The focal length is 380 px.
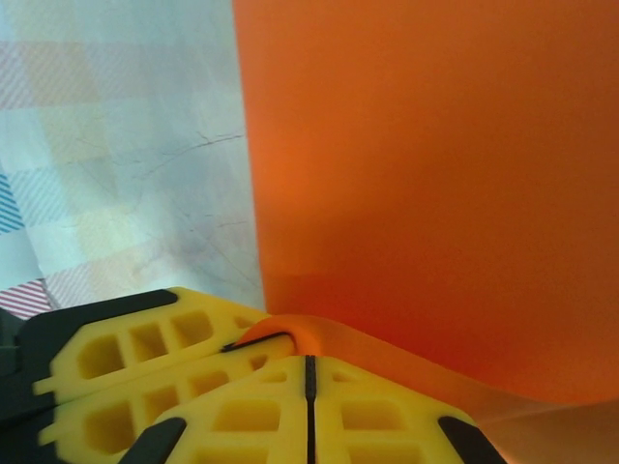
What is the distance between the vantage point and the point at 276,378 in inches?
3.09

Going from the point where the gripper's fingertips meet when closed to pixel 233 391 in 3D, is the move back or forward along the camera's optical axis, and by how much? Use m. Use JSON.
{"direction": "back", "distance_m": 0.021}

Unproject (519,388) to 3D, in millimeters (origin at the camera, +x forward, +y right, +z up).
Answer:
(71, 41, -29)

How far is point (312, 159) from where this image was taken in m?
0.092

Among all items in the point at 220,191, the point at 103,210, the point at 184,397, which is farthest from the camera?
the point at 103,210

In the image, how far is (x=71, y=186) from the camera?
0.897 ft

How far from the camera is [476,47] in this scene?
6.0cm

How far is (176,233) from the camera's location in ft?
0.545

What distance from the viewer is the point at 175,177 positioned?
0.491 feet

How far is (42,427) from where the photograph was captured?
0.271ft

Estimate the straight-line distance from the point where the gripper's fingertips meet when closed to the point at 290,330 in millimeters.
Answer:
17

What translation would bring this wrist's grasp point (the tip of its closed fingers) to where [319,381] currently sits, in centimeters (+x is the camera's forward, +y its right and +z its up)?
(-1.7, 0.1, 0.6)

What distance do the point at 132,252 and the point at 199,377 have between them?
0.475ft

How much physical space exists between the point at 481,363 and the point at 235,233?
0.085 meters

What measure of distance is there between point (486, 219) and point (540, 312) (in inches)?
0.72

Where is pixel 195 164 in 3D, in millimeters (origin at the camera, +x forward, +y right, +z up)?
(135, -39, 24)

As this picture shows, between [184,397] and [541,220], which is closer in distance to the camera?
[541,220]

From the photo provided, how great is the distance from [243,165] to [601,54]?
0.087 m

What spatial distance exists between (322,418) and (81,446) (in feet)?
0.183

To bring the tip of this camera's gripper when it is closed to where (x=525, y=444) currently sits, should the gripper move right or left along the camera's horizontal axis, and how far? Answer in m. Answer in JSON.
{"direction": "right", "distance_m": 0.041}

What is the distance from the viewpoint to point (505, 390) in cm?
7.3

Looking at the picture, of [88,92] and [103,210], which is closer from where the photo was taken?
[88,92]

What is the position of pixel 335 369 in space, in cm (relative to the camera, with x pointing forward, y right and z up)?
(8.1, 0.6, -2.9)

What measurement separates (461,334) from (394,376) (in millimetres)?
17

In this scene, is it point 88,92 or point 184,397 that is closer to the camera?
point 184,397

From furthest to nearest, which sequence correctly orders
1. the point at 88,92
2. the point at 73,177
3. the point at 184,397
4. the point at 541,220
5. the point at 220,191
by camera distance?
the point at 73,177 > the point at 88,92 > the point at 220,191 > the point at 184,397 > the point at 541,220

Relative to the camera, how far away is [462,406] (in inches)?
2.86
